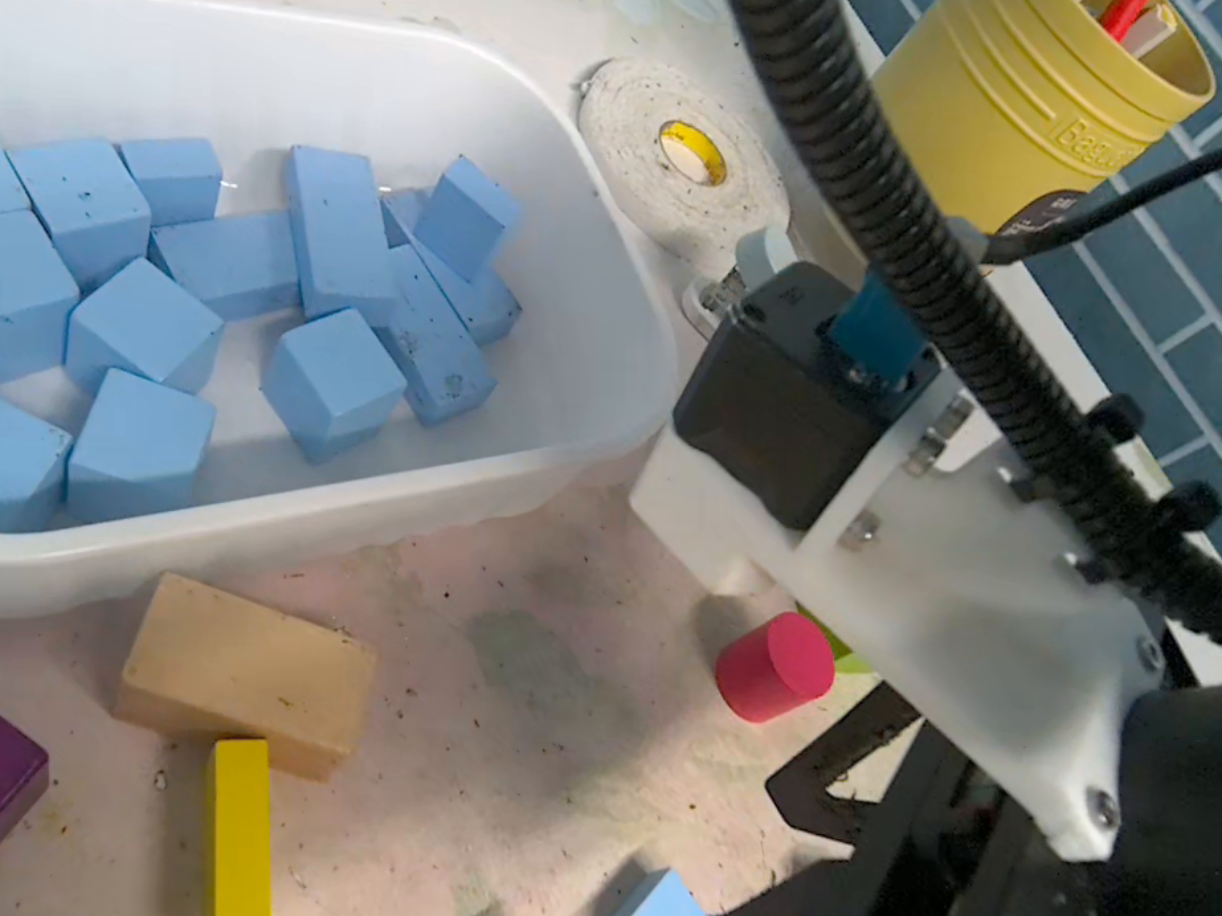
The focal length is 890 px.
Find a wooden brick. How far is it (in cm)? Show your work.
Pixel: (231, 670)
Edges: (135, 642), (364, 718)
Size in pixels = √((364 − 135)² + (718 − 642)²) = 241 px
Real size ≈ 5.9 cm
Depth = focal length × real size ÷ size in pixels = 890 × 5.9 ÷ 241 = 21.8 cm
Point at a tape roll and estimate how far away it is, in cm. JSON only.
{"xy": [681, 151], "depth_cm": 46.2}
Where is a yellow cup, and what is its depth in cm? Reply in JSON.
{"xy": [1017, 101], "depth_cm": 37.7}
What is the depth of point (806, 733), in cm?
33.3
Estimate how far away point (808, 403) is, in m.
0.137
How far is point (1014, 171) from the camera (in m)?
0.397
